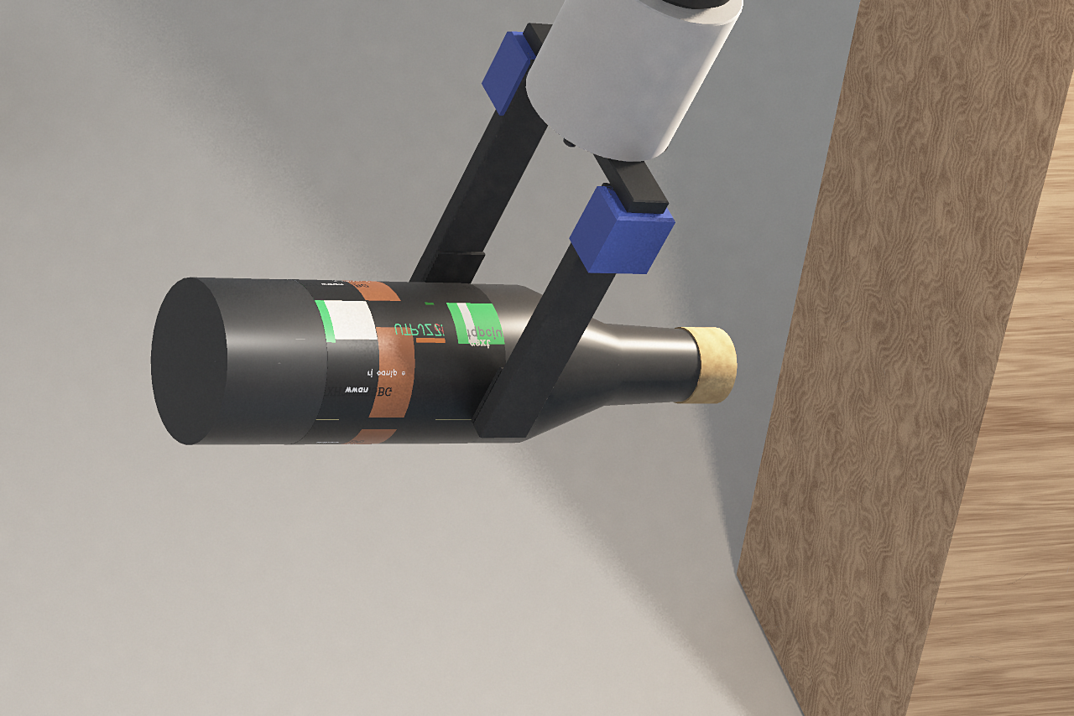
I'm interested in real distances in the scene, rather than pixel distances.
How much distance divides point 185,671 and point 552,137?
2.765ft

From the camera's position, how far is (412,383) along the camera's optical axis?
1.25 m

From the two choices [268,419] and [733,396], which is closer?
[268,419]

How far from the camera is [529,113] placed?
49.55 inches

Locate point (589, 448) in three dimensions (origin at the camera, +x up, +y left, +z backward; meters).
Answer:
(-0.073, -0.042, -2.784)

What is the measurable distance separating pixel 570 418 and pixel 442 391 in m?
0.07

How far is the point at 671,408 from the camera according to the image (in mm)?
2844

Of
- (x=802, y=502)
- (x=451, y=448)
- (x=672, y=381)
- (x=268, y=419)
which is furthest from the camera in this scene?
(x=451, y=448)

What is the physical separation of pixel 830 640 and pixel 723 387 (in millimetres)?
1163

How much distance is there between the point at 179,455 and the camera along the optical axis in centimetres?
270.2

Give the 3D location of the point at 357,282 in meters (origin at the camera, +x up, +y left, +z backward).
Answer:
(0.027, 0.066, -1.263)

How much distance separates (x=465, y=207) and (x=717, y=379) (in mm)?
131

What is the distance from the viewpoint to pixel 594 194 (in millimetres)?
1202

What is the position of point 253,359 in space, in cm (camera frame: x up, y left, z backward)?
(0.0, 9.9, -121.5)

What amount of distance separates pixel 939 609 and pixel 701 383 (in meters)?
1.00

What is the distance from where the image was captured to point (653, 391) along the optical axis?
4.362ft

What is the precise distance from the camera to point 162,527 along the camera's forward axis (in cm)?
262.6

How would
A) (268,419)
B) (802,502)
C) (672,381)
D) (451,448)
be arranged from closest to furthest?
(268,419), (672,381), (802,502), (451,448)

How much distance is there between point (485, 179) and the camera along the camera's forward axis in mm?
1275

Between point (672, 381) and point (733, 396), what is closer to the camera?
point (672, 381)

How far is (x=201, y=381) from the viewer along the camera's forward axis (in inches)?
48.24

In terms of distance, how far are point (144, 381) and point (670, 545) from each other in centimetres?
44.5

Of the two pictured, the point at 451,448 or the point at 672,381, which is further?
the point at 451,448
